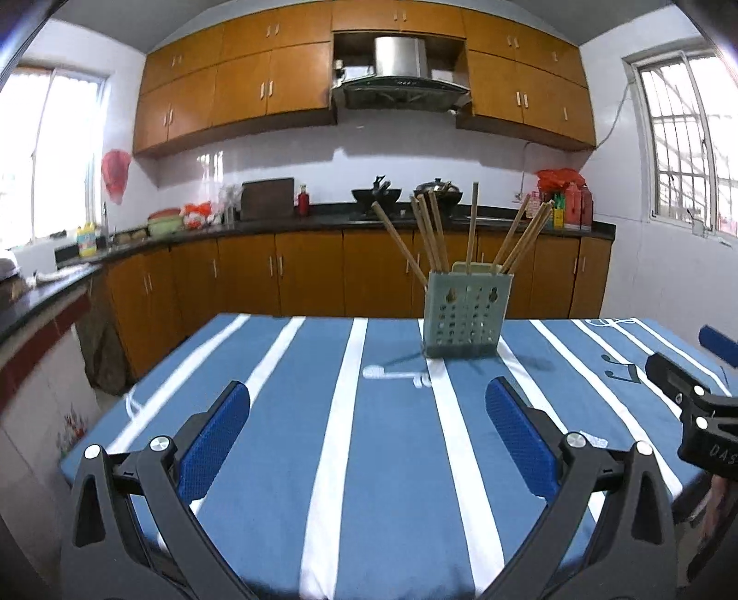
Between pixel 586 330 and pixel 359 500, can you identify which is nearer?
pixel 359 500

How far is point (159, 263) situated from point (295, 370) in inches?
61.33

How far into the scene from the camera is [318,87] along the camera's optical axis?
1383 mm

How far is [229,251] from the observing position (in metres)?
1.511

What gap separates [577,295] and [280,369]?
2029mm

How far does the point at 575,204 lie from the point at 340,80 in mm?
1963

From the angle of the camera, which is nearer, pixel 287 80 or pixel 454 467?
pixel 454 467

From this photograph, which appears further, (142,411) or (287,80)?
(287,80)

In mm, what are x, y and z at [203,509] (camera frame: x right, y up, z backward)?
(-150, -191, -174)

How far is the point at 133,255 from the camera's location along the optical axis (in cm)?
114.3

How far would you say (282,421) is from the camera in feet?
1.007

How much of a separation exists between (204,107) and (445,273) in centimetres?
203.0

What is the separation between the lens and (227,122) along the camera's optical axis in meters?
1.436

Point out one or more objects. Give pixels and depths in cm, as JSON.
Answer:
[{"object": "black counter", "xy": [323, 219], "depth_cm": 160.9}, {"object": "pale green perforated utensil holder", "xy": [466, 316], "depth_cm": 42.1}, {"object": "blue striped tablecloth", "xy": [286, 439], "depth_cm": 27.9}]

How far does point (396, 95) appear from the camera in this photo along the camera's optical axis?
4.928 feet

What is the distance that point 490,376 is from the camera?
1.280ft

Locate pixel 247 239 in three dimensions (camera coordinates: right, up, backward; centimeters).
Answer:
(-68.4, 33.9, -149.3)

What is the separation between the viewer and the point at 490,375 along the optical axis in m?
0.390
